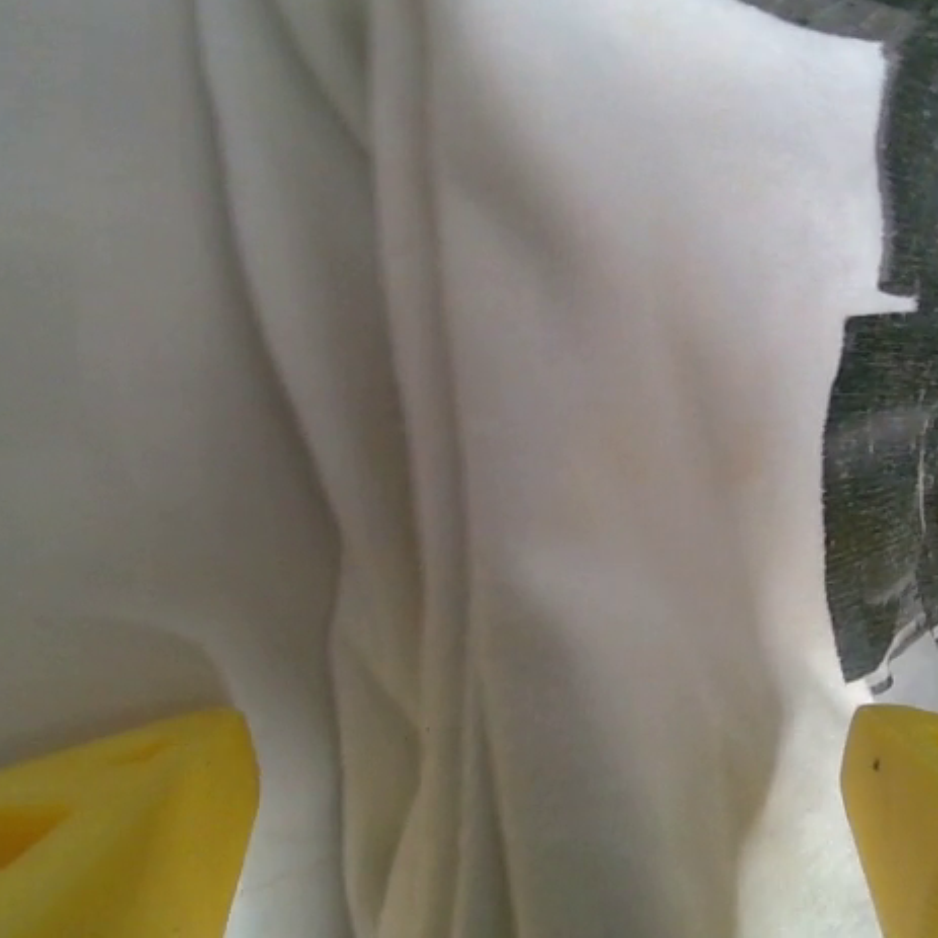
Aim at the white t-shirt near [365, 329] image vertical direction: up
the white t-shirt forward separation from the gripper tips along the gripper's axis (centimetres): 2.9
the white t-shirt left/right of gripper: left
